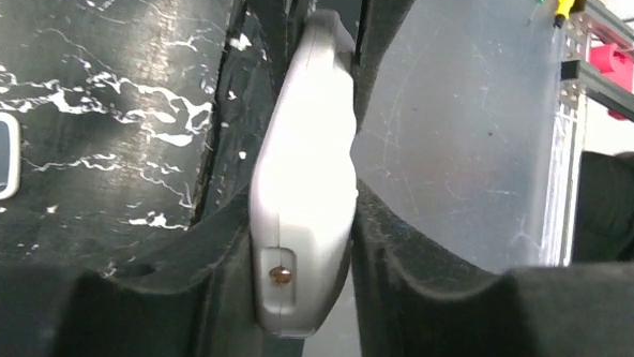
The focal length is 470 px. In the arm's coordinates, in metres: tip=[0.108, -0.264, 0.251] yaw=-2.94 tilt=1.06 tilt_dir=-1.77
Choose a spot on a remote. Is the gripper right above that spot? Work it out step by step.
Remote: at (304, 186)
Going straight down, the gripper lands at: (308, 180)
Offset right in the picture ≈ -0.025 m
Offset up in the picture ≈ 0.001 m
Picture right, in the arm's axes = (cos(yaw), sin(yaw)) = (cos(-2.94), sin(-2.94)) = (-0.980, -0.200)
Picture up, in the arm's axes = (-sin(yaw), cos(yaw)) = (0.200, -0.980)
Move = offset right * picture right + offset up * picture up = -0.025 * (-0.980, -0.200) + 0.001 * (0.200, -0.980) = (0.025, 0.004) m
Target = tip + move = (0.108, -0.264) + (0.025, 0.004) = (0.133, -0.260) m
Distance to move = sqrt(0.025^2 + 0.004^2) = 0.025 m
Lined up (within 0.02 m)? 0.025 >= 0.02, so no
